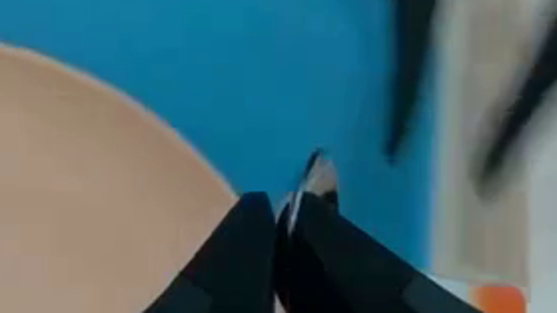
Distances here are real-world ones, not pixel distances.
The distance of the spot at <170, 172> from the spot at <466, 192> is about 6.2 inches.
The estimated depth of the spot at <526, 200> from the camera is 13.0 inches.
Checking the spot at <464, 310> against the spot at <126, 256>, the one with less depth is the spot at <464, 310>.
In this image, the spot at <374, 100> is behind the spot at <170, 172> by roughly 3.8 inches.
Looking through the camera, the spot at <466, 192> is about 12.5 inches away.
